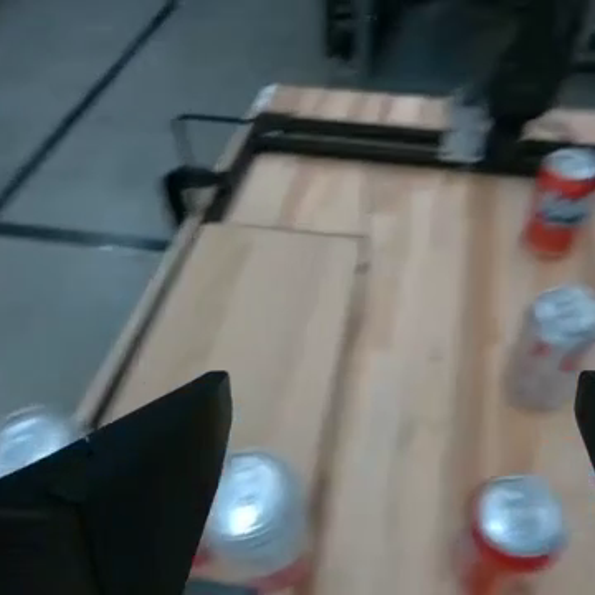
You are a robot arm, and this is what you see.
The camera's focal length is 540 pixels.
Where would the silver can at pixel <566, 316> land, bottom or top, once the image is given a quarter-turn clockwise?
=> Bottom.
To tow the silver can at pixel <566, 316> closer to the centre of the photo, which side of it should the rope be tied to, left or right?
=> Left.
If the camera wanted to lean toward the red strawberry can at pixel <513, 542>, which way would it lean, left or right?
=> Right.
